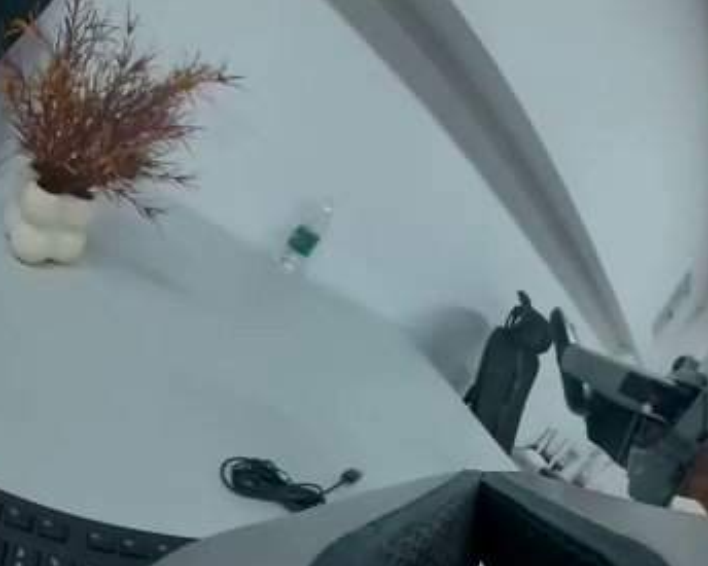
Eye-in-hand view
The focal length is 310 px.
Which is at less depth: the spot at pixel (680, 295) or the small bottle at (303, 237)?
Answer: The small bottle at (303, 237).
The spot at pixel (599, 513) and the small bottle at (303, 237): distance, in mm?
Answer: 804 millimetres.
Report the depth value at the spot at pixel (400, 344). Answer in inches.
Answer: 34.7 inches.
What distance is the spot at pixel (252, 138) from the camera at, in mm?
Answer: 749 millimetres.
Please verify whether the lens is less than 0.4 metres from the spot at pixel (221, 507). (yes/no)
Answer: Yes.
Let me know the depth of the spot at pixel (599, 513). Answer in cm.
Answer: 5.0 centimetres.
